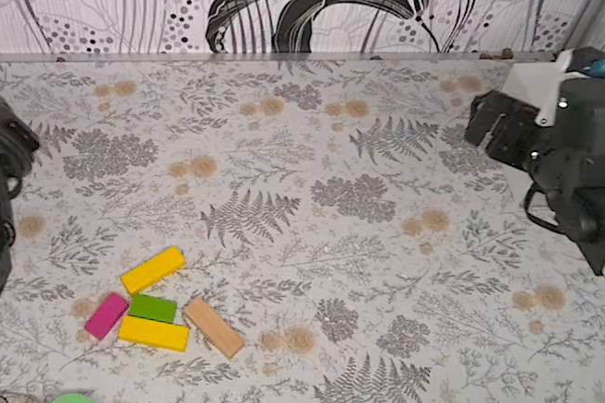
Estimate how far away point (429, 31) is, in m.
1.243
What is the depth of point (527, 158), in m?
0.699
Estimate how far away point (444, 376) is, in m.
0.869
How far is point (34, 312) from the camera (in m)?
0.935
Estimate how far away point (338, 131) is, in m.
1.131
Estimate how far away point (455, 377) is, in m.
0.870
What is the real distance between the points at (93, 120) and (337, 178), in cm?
41.9
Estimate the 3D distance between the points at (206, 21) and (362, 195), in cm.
42.1
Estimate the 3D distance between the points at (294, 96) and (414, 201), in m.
0.275
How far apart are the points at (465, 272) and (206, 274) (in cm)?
37.1
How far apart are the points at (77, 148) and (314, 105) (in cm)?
40.8
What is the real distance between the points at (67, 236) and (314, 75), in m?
0.517
